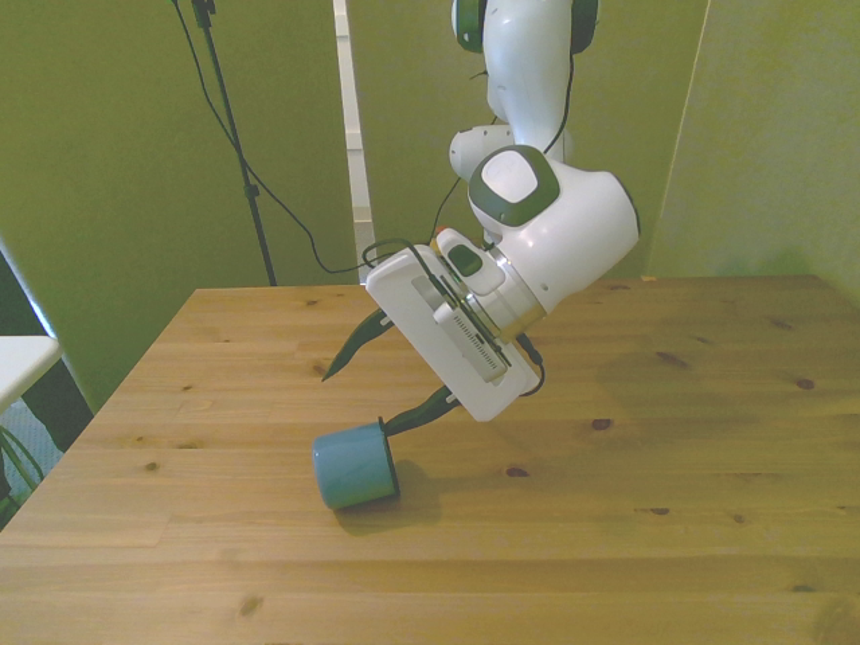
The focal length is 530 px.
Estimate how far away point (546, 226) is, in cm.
49.6
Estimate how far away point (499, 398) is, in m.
0.550
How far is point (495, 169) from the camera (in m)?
0.538
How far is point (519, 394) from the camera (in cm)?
55.1
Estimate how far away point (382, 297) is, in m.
0.517
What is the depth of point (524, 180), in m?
0.512
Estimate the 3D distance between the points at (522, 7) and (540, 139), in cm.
14.9
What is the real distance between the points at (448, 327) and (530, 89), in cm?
32.8
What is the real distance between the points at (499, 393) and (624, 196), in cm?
22.5
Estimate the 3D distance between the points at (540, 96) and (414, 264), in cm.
30.3
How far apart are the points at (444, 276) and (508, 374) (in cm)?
12.6
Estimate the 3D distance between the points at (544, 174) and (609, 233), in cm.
8.7
